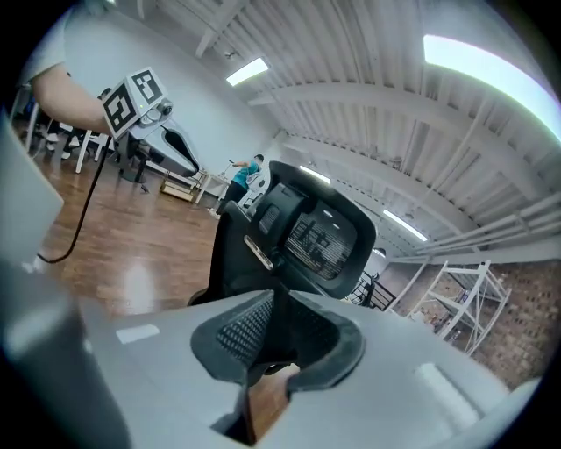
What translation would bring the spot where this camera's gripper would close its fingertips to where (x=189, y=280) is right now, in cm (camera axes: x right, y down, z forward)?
(-95.8, 54.3, 105.9)

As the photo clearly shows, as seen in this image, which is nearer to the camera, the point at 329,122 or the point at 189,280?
the point at 189,280

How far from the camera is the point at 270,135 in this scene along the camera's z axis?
353.3 cm

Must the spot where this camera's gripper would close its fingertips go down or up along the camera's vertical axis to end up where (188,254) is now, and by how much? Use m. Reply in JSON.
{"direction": "down", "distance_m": 0.338}

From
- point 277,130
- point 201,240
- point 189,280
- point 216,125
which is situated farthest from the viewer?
point 277,130

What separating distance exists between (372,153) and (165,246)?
3.75 meters

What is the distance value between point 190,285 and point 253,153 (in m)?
3.70

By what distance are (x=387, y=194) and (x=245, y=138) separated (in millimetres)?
4134

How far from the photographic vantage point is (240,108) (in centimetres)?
257.9

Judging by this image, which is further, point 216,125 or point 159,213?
point 216,125

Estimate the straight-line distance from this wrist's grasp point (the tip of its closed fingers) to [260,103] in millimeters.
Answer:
3567

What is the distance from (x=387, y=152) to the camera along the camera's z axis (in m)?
1.86

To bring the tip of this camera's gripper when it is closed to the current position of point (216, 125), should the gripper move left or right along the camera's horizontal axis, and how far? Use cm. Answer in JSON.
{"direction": "left", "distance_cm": 155.9}

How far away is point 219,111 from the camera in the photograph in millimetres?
2378

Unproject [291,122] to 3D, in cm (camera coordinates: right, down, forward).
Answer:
(26.4, -272.8, 305.7)

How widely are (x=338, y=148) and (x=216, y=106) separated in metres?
3.04

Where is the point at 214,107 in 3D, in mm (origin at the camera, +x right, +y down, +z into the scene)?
(-1533, -2646, 2243)

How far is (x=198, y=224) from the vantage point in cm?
212.6

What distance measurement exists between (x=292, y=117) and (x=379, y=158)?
227.9 centimetres

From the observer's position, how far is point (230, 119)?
8.674 ft

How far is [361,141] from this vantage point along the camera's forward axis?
2125 mm

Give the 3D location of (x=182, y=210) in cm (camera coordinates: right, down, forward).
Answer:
(-180.8, -23.0, 208.9)

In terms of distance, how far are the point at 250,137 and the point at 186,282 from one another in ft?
12.05

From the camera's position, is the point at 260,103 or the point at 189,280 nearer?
the point at 189,280

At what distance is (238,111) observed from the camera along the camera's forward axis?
8.602ft

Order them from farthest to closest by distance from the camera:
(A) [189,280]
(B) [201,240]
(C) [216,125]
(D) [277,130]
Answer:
(D) [277,130] → (C) [216,125] → (B) [201,240] → (A) [189,280]

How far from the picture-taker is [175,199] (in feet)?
7.23
